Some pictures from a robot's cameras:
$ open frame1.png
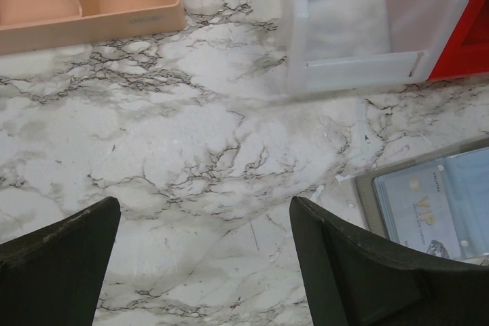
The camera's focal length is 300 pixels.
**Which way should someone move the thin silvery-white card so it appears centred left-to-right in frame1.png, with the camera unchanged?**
Left

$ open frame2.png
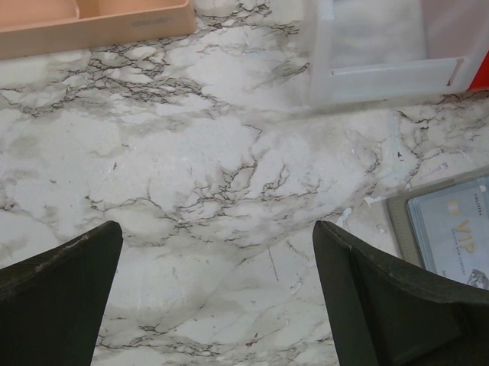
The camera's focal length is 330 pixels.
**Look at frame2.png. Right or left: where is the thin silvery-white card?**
Right

